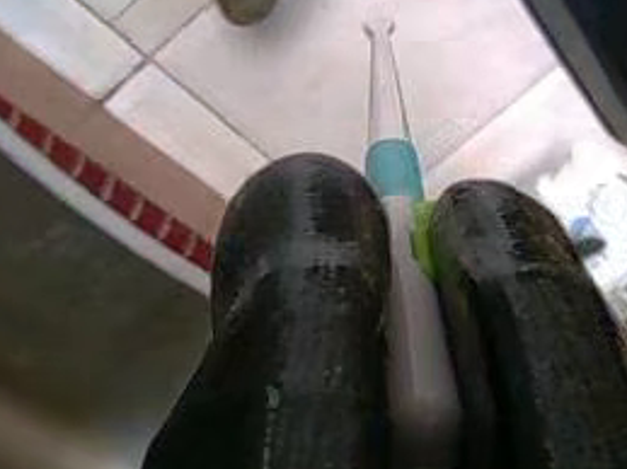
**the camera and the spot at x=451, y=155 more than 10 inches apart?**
Yes

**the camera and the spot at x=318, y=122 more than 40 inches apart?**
No

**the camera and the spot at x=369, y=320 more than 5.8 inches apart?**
No

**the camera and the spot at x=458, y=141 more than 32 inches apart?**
No

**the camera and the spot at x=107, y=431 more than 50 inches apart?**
No

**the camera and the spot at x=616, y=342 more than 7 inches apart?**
No

